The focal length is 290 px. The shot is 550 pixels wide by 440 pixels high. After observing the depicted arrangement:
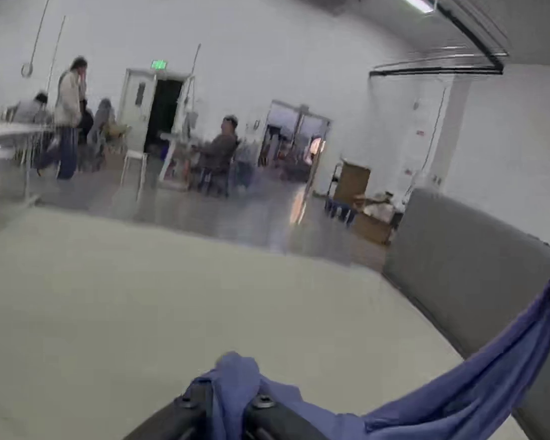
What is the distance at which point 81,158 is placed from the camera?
3.77 m

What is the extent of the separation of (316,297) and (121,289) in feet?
2.26

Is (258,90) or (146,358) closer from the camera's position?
(146,358)

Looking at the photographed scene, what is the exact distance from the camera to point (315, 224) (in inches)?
190.66

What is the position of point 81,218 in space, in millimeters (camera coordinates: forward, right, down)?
(1081, -856, -30)

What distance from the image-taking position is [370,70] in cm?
698.5

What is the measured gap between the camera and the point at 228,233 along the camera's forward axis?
3.09 metres

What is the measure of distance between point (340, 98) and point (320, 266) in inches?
268.29

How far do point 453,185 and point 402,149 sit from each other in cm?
176.9

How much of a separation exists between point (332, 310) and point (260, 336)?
365 millimetres

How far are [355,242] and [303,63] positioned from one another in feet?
15.62

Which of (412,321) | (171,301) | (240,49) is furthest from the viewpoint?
(240,49)

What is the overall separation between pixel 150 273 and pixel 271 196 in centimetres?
522.4

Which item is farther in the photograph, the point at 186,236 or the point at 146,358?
the point at 186,236

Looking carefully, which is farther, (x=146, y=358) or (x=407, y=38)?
(x=407, y=38)

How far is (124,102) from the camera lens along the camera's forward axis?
5760 millimetres

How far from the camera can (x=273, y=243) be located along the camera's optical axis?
3.24 meters

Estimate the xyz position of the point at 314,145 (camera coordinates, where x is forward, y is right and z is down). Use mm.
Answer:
(7323, 1058, -1922)

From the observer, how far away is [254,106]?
6.63 metres

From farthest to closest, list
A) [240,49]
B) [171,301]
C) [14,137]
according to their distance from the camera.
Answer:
[240,49] > [14,137] > [171,301]

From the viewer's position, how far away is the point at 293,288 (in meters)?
1.06

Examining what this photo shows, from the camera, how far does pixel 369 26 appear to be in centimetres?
656.9

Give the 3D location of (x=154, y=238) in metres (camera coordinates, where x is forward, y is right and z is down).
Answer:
(1.113, -0.498, 0.072)
